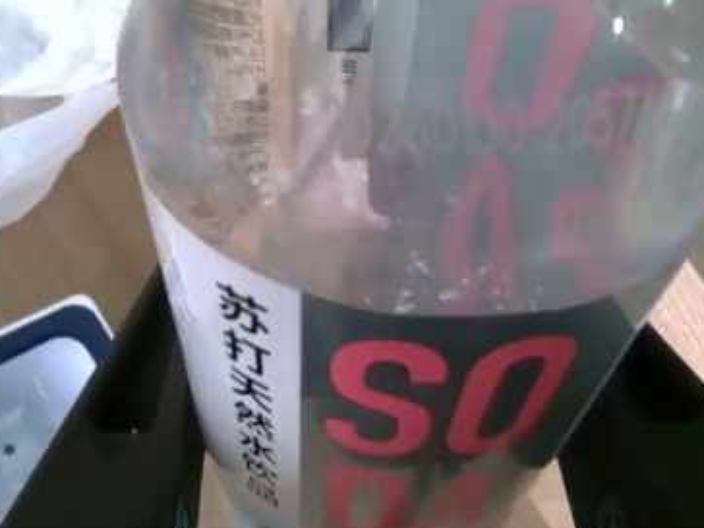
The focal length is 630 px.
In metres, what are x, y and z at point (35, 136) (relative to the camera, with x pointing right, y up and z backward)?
(-0.161, 0.065, -0.311)

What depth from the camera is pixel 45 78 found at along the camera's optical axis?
0.338 metres

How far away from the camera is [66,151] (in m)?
0.344

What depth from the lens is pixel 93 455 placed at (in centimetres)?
7.6

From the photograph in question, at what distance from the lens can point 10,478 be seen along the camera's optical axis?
242 mm

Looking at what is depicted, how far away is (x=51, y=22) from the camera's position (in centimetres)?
35.1

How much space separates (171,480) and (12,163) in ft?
0.917

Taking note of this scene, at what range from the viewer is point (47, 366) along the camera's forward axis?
265 mm

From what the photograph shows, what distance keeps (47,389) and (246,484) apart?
0.687ft

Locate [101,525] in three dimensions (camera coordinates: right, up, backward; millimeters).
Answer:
(-28, -29, -68)

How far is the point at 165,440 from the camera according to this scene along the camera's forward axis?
0.260 ft

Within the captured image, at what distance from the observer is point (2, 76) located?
13.49 inches

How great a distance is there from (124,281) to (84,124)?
0.309 ft

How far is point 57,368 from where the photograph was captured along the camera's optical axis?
267 mm

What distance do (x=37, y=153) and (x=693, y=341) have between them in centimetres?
31.6

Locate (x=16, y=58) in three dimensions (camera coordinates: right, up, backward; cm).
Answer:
(-19.1, 11.7, -34.6)

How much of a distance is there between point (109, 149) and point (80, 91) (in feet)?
0.208

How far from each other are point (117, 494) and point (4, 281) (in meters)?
0.302
